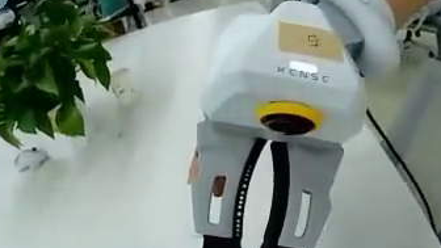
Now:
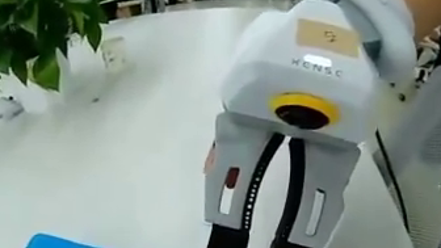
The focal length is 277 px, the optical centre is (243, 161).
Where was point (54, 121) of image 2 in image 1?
[82, 162]
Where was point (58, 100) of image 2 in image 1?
[83, 143]
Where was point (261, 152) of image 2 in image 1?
moved
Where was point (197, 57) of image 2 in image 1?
[200, 71]
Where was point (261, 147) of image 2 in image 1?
moved
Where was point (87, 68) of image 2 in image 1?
[98, 104]
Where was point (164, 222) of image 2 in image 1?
hidden
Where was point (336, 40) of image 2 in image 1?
moved
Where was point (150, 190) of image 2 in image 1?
hidden
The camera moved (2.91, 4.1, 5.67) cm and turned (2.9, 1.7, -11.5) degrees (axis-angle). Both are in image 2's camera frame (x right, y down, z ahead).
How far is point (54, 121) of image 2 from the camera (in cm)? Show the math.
Same point in image 1: (82, 162)
Lens distortion: too large to triangulate
Estimated depth ≈ 44.2 cm
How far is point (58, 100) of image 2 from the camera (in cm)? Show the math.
Same point in image 1: (83, 143)
Lens distortion: too large to triangulate
Estimated depth ≈ 50.9 cm
